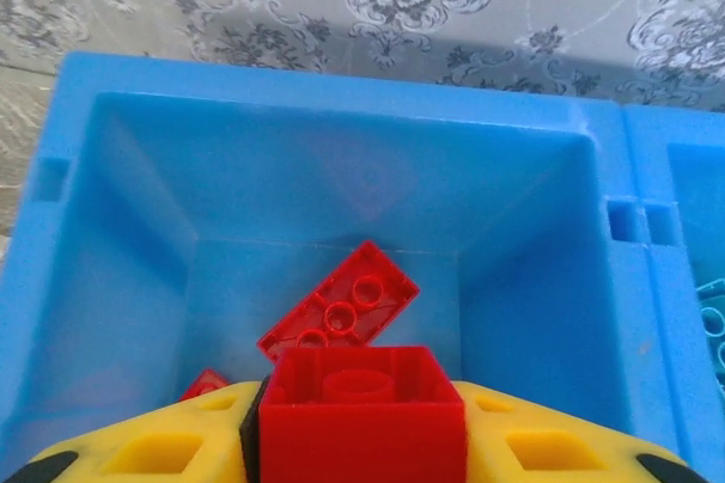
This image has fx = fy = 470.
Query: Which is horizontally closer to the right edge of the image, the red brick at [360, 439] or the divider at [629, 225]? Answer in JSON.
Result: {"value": "the divider"}
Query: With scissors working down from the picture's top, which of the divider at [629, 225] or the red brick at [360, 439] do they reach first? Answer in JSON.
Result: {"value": "the divider"}
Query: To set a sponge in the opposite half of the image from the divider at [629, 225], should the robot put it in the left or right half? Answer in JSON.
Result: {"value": "left"}
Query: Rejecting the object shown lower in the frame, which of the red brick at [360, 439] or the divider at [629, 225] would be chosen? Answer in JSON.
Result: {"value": "the divider"}
